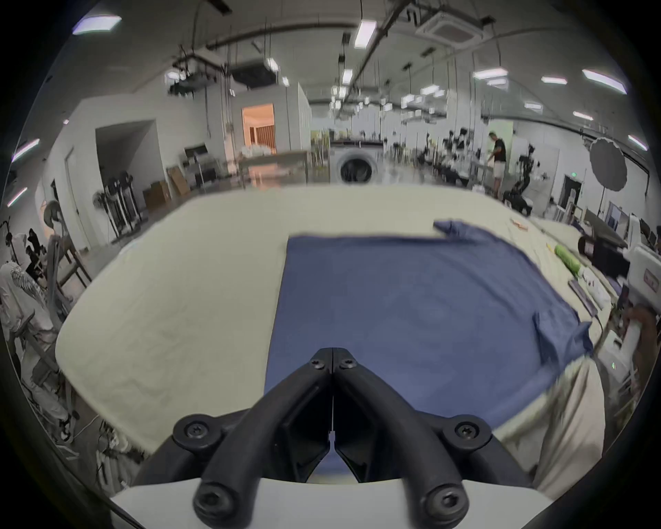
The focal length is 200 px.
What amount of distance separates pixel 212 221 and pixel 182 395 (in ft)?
1.973

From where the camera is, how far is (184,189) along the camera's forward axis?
400.6 centimetres

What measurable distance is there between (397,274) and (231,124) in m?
7.426

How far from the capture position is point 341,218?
591 mm

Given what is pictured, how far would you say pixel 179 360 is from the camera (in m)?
0.206

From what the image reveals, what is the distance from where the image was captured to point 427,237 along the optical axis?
457mm

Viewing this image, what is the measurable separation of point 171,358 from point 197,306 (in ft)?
0.358

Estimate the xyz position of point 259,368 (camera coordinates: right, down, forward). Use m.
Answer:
(-0.092, 0.132, 0.217)

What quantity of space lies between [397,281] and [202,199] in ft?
3.543

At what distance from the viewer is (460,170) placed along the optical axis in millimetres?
3897

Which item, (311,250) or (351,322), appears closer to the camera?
(351,322)

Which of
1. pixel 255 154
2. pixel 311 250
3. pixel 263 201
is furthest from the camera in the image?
pixel 255 154

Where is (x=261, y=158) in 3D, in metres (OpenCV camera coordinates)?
(-0.716, -1.092, 1.740)

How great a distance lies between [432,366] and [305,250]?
12.83 inches

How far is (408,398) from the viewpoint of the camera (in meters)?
0.178

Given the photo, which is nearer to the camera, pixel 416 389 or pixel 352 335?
pixel 416 389

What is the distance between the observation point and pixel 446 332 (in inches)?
9.72

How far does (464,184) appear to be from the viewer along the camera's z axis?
3865 millimetres

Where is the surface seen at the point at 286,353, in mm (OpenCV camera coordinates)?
(-58, 115, 232)

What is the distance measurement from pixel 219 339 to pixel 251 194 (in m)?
0.833

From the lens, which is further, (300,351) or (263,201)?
(263,201)

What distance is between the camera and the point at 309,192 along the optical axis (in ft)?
2.825

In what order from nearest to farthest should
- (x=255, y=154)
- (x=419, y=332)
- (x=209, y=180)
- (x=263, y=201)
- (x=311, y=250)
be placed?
(x=419, y=332) → (x=311, y=250) → (x=263, y=201) → (x=255, y=154) → (x=209, y=180)
